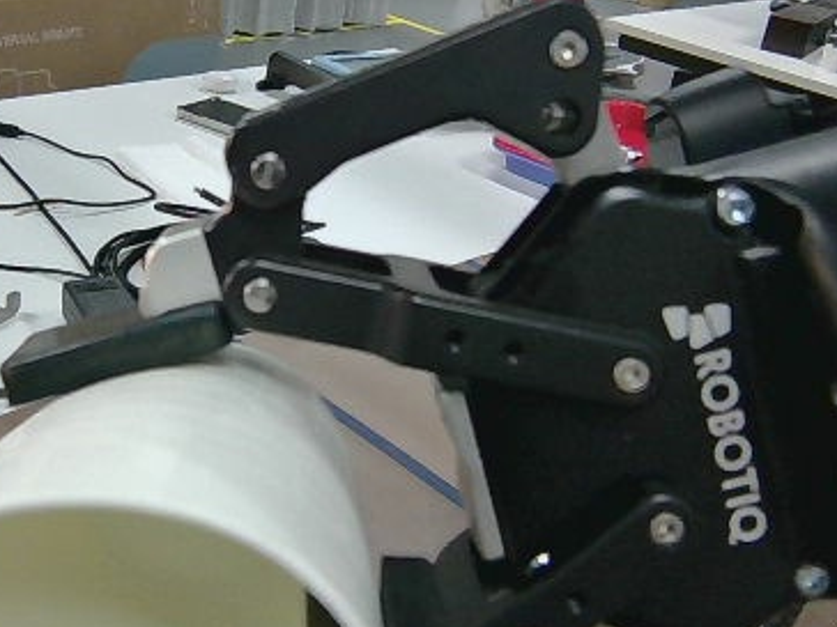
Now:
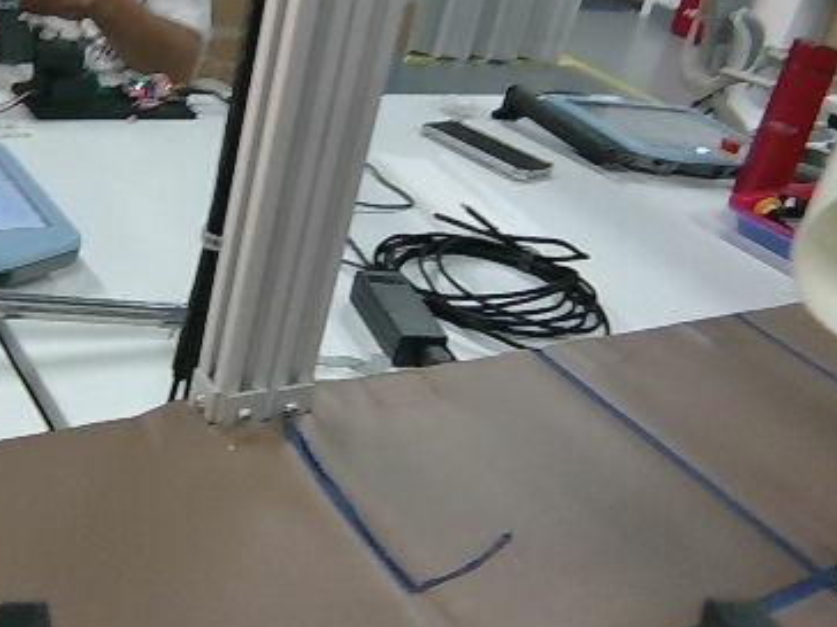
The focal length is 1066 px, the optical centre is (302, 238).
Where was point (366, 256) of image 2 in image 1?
[89, 262]
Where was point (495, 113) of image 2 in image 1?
[260, 84]
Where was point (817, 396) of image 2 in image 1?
hidden
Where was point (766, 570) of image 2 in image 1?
hidden
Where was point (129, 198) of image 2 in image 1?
out of view
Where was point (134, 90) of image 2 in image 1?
out of view
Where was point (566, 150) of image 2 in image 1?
hidden
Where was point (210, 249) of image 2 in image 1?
out of view
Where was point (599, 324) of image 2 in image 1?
hidden
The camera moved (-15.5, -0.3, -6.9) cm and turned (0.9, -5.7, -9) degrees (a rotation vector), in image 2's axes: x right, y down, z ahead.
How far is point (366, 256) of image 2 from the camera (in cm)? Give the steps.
Same point in image 1: (89, 262)
Lens distortion: small
Corrected for the turn = (89, 262) rotated by (-0.9, 5.7, 9) degrees = (195, 253)
Parallax in x = 195 - 366 = -171 px
Pixels from centre = 195 - 302 = -107 px
Depth = (focal length * move right - pixels from centre * move ahead) / parallax = (1066 * (-15.5) - (-107) * (-6.9)) / (-171) = (-16523 - 738.3) / (-171) = -17261.3 / (-171) = 100.9 cm
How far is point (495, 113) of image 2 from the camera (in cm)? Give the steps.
Same point in image 1: (260, 84)
Lens distortion: small
Corrected for the turn = (260, 84) rotated by (-0.9, 5.7, 9) degrees = (389, 104)
Parallax in x = 389 - 495 = -106 px
Pixels from centre = 389 - 302 = 87 px
Depth = (focal length * move right - pixels from centre * move ahead) / parallax = (1066 * (-15.5) - 87 * (-6.9)) / (-106) = (-16523 - (-600.3)) / (-106) = -15922.7 / (-106) = 150.2 cm
